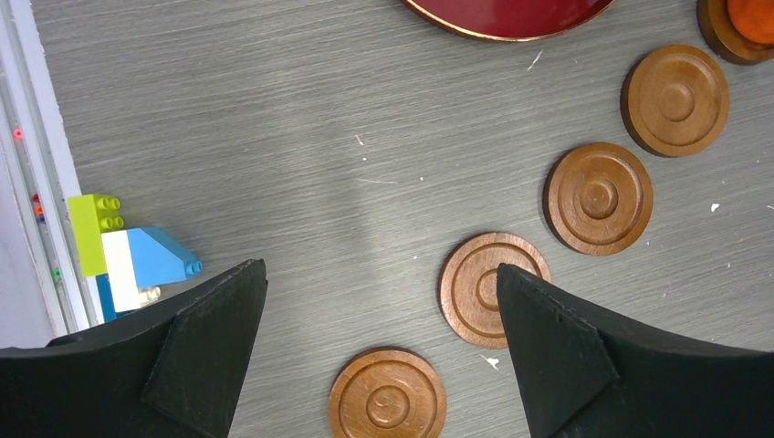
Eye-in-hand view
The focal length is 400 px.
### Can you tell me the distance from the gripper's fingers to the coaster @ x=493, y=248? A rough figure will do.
about 242 millimetres

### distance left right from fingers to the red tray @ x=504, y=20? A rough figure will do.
113 millimetres to the right

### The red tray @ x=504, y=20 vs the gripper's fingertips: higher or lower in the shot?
higher

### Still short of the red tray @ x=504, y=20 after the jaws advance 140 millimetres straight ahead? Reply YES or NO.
YES

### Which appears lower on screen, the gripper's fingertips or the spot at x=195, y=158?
the gripper's fingertips

